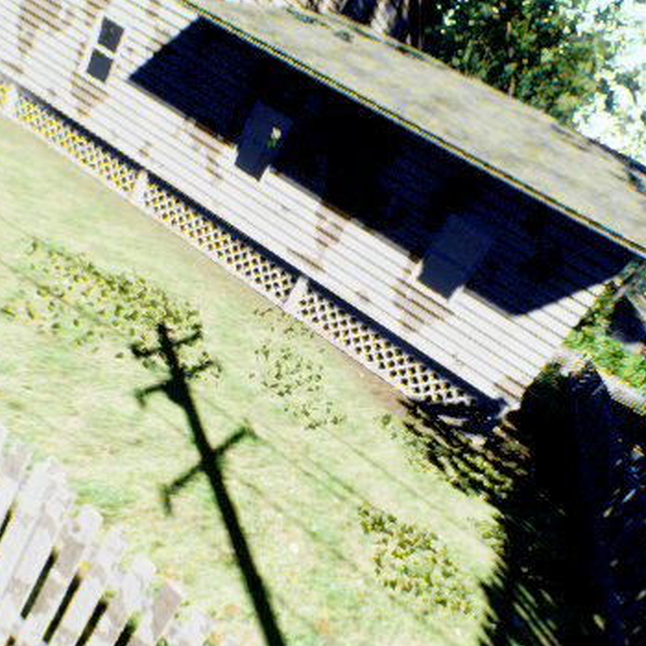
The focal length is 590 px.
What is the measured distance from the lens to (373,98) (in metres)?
11.5

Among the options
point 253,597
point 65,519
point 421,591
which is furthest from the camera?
point 421,591

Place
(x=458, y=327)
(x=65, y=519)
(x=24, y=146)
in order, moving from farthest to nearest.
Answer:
1. (x=24, y=146)
2. (x=458, y=327)
3. (x=65, y=519)

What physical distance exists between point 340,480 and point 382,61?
10.8 m

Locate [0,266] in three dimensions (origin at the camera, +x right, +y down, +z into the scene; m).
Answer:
(-4.43, -0.75, 7.86)

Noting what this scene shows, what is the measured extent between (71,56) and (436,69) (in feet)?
30.8

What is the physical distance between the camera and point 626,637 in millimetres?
7014

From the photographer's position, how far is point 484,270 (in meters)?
12.1

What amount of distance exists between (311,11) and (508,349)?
35.3 feet

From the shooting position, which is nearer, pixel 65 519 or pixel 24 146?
pixel 65 519

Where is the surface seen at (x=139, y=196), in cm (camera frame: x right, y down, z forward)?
(-465, -311, 1485)

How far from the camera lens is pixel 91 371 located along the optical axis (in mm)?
6669

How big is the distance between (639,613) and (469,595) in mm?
2108

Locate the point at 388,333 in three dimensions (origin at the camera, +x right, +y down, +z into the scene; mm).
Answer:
(1353, 281, 12850)

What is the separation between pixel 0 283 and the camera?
7424 mm

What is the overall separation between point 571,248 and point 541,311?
48.2 inches

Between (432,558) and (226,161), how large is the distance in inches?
399

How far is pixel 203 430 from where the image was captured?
6858 mm

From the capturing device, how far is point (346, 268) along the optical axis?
42.7 ft

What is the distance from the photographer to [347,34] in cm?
1601

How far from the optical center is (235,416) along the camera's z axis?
7.65m

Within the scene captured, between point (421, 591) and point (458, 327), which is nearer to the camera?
point (421, 591)

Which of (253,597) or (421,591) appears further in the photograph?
(421,591)
